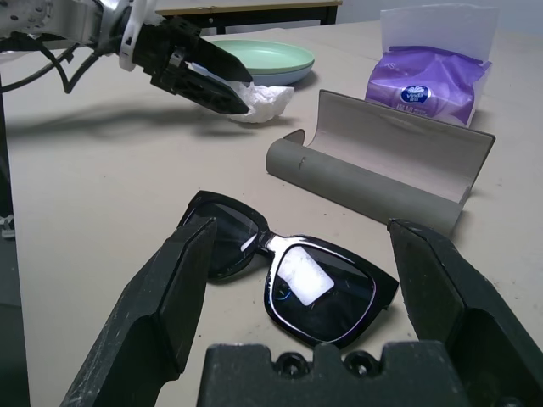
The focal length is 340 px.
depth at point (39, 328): 6.2 inches
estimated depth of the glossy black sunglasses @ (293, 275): 6.9 inches
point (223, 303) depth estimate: 7.0 inches
